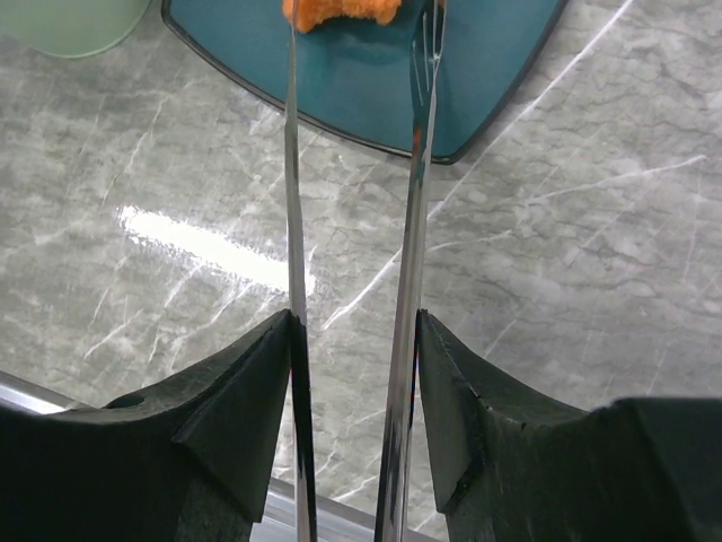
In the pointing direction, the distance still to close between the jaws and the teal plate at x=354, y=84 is 13.1 cm.
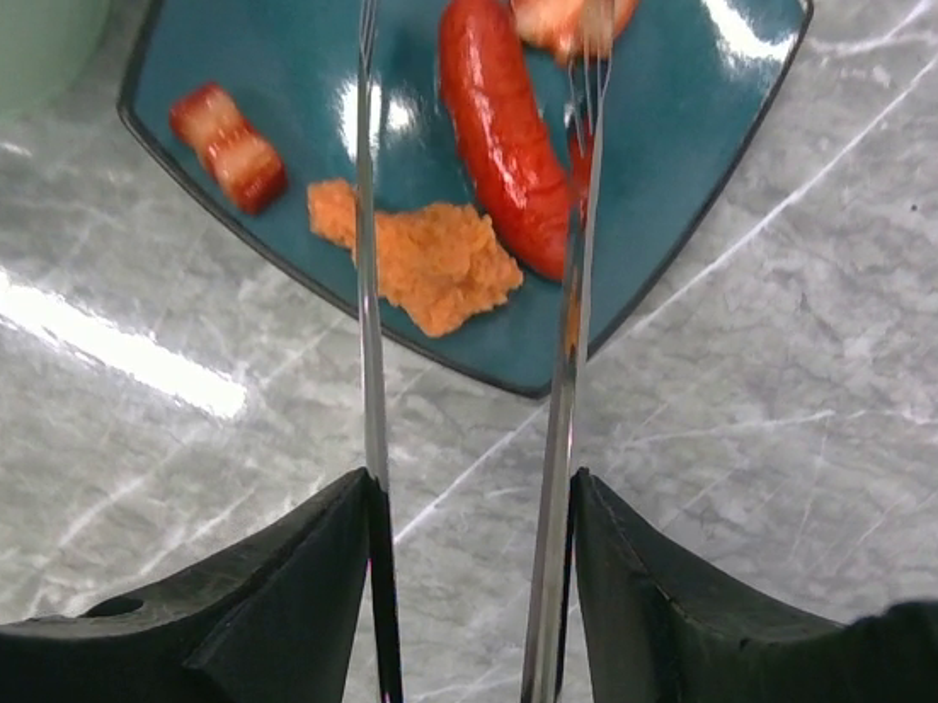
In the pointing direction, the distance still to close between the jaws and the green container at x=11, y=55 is 11.5 cm.
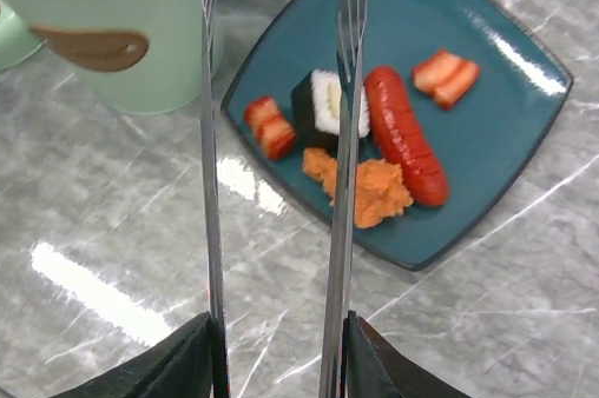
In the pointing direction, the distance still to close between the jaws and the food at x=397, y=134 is 16.3 cm.
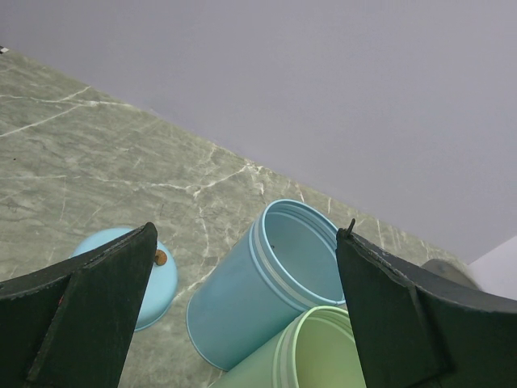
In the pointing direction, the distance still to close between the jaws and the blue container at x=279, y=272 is 2.6 cm.
